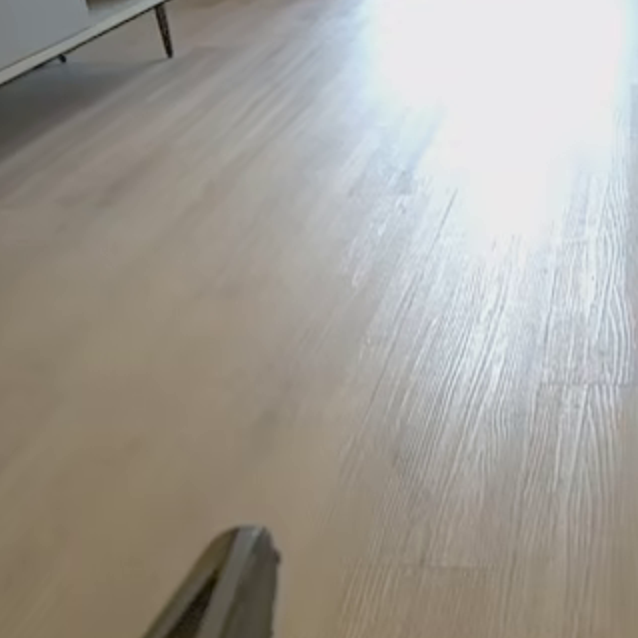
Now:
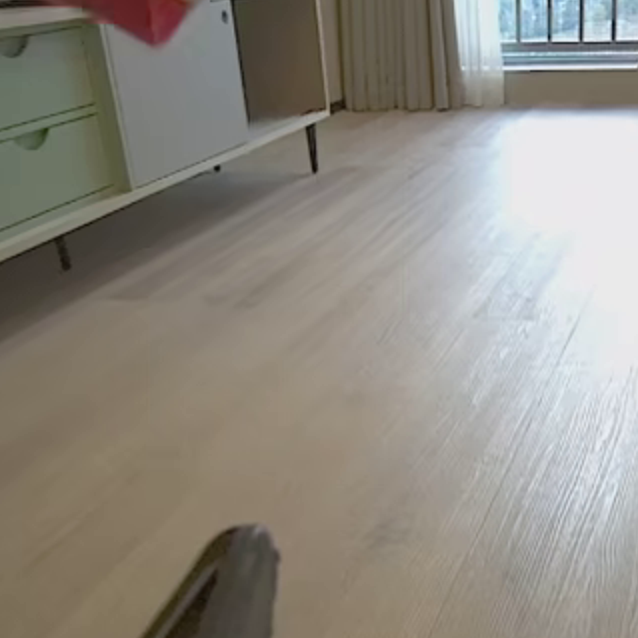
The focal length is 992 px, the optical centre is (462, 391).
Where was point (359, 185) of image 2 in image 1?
[218, 66]
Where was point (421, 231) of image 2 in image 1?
[290, 109]
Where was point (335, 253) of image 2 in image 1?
[200, 139]
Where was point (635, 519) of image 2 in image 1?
[523, 386]
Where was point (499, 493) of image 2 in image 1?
[384, 370]
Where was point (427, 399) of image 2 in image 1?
[305, 282]
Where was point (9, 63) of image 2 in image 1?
out of view
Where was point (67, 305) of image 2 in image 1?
out of view
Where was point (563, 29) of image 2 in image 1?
out of view
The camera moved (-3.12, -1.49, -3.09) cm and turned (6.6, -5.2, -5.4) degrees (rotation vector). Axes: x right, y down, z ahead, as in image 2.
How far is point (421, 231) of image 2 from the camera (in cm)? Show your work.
Same point in image 1: (290, 109)
Lens distortion: small
Corrected for the turn = (290, 109) rotated by (-6.6, 5.2, 5.4) degrees = (406, 221)
Parallax in x = 406 - 421 = -15 px
Pixels from centre = 406 - 462 = -56 px
Depth = (focal length * move right - pixels from centre * move ahead) / parallax = (992 * (-3.12) - (-56) * (-3.09)) / (-15) = (-3095.04 - 173.04) / (-15) = -3268.08 / (-15) = 217.9 cm
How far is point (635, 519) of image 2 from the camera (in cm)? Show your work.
Same point in image 1: (523, 386)
Lens distortion: small
Corrected for the turn = (523, 386) rotated by (-6.6, 5.2, 5.4) degrees = (610, 511)
Parallax in x = 610 - 635 = -25 px
Pixels from centre = 610 - 462 = 148 px
Depth = (focal length * move right - pixels from centre * move ahead) / parallax = (992 * (-3.12) - 148 * (-3.09)) / (-25) = (-3095.04 - (-457.32)) / (-25) = -2637.72 / (-25) = 105.5 cm
